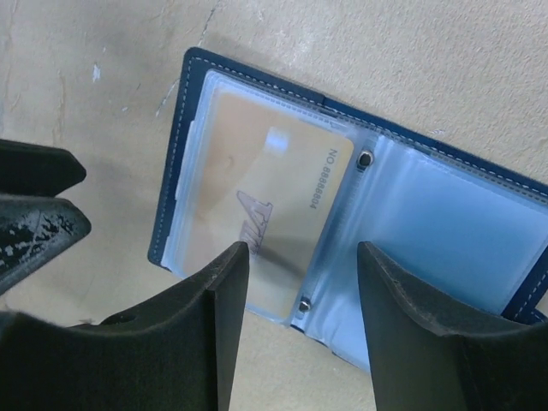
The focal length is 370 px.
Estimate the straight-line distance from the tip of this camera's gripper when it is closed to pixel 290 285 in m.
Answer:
0.02

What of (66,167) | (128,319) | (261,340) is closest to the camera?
(128,319)

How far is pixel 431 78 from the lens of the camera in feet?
0.41

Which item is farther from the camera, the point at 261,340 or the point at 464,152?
the point at 261,340

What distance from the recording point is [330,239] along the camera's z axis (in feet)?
0.49

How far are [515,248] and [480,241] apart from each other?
0.46 inches

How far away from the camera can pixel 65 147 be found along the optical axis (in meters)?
0.21

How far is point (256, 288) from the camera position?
17.0 cm

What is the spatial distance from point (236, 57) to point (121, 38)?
0.06 m

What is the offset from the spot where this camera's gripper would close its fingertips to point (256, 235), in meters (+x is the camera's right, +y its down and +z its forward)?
(-0.019, -0.005, 0.012)

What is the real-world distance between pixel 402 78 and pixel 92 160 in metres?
0.16

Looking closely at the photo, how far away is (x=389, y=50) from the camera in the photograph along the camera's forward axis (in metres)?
0.13

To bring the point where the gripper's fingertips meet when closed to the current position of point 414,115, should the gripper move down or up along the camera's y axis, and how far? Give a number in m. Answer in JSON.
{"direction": "up", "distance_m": 0.051}

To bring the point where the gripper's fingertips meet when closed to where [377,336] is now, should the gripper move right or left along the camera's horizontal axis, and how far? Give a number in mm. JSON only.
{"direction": "right", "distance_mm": 19}

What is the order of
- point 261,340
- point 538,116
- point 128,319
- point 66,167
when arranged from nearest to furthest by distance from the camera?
point 128,319, point 538,116, point 66,167, point 261,340

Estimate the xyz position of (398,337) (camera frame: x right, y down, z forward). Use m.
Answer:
(0.028, 0.030, 0.082)

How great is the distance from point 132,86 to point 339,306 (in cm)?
14.0

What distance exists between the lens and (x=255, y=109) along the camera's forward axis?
0.469ft

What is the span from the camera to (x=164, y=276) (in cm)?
20.6

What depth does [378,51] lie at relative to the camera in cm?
13.2

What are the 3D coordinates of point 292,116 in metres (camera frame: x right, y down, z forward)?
(0.007, -0.033, 0.140)

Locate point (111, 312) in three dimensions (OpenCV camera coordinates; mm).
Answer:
(-99, 66, 235)

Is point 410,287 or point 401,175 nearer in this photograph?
point 410,287

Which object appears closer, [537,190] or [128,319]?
[128,319]

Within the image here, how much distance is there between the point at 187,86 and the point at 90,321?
17.2 centimetres

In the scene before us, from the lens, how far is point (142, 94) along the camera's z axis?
18.1 cm

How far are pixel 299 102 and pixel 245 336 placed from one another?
0.12 metres
